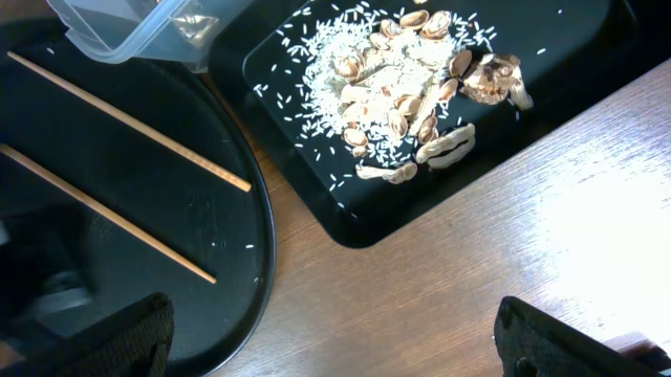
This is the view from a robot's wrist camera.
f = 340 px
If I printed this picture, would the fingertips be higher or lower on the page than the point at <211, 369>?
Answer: higher
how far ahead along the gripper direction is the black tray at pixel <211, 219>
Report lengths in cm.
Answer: 20.0
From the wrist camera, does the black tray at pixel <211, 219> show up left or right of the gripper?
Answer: left
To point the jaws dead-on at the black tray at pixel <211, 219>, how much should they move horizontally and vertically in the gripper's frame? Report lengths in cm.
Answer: left by 11.3 / down by 8.5
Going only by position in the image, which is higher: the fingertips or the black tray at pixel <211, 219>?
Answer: the black tray at pixel <211, 219>
